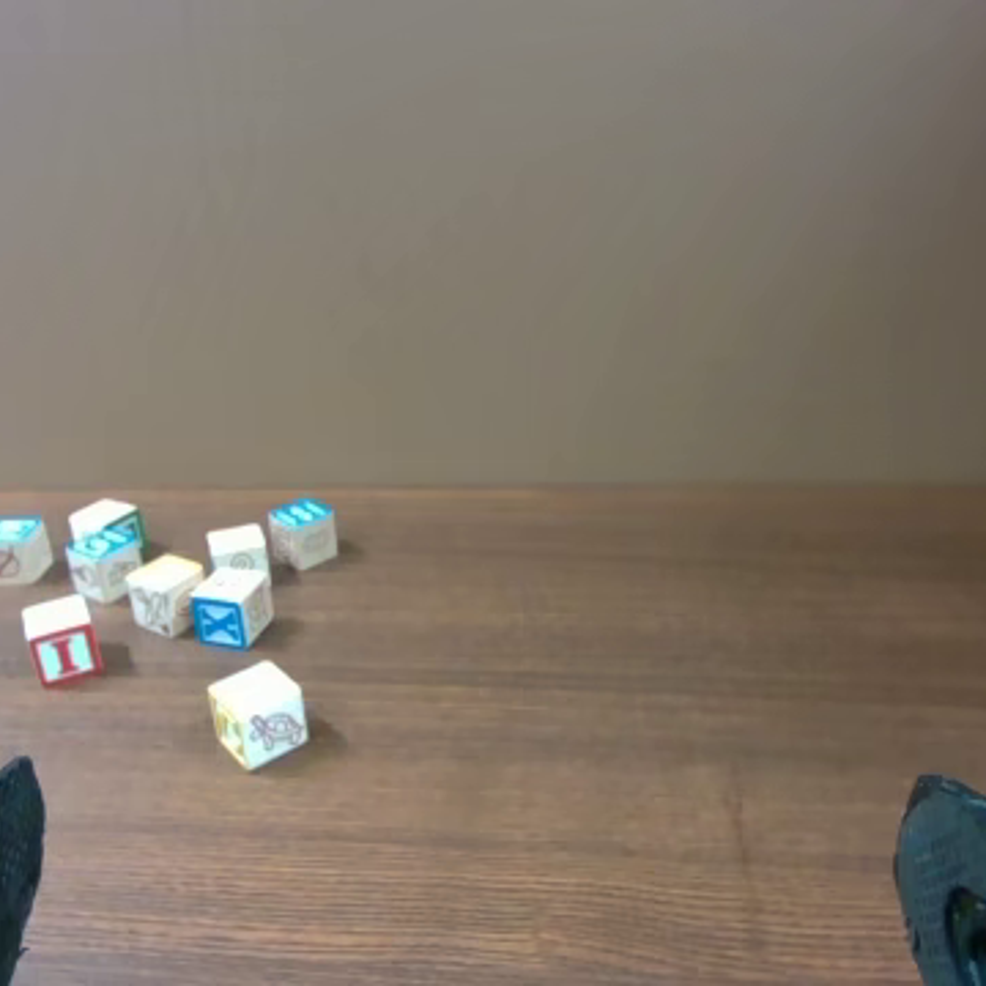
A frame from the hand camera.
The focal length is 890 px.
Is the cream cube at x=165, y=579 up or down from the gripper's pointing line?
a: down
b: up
a: down
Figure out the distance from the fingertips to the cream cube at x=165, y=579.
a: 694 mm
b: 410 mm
b: 410 mm
